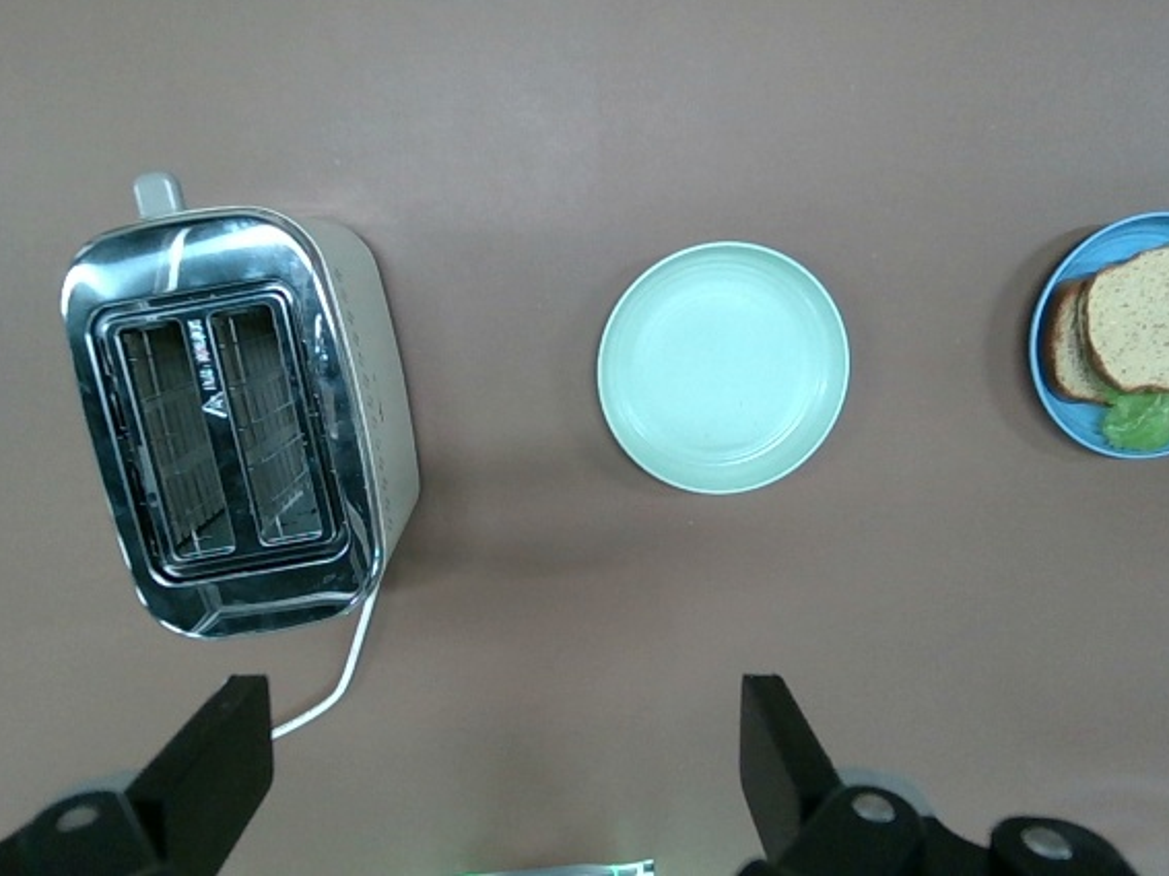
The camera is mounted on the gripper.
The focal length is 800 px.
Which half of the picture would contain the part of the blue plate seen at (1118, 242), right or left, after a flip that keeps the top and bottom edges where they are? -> Left
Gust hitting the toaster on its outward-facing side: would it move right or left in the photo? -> Right
